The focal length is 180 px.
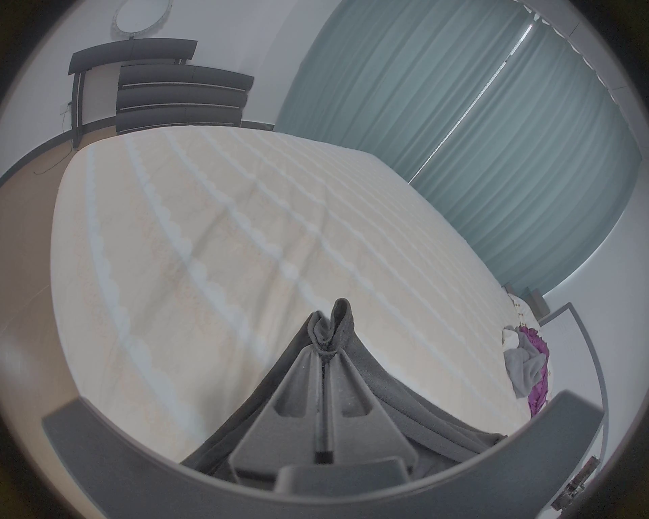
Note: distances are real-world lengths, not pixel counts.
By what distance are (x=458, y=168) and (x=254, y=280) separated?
1.582 m

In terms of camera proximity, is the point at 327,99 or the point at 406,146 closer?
the point at 406,146

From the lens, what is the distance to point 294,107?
1562 millimetres

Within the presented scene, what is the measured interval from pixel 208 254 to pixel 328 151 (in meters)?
0.608

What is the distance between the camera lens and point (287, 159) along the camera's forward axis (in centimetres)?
37.5

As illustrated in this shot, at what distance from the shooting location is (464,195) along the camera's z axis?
1095mm

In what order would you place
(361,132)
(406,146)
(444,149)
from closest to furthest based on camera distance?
1. (444,149)
2. (406,146)
3. (361,132)

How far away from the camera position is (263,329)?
0.452 ft

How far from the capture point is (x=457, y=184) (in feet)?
3.587

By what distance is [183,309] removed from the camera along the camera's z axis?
0.112 meters

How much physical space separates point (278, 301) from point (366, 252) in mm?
176

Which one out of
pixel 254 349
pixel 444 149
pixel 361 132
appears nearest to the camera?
pixel 254 349

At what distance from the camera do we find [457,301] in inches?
14.00

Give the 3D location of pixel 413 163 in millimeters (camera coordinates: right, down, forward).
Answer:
(725, -780, 1220)

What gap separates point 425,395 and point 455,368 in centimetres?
10.7

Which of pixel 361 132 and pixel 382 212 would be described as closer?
pixel 382 212

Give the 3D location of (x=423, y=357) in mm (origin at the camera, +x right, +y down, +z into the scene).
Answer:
(136, 134, 201)

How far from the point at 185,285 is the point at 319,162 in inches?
18.40

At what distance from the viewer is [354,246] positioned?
276mm

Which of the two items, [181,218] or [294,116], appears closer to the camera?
[181,218]

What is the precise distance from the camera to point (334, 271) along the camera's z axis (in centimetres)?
22.0

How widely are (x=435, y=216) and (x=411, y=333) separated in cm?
86.3

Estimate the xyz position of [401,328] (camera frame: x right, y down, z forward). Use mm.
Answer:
(103, 92, 214)
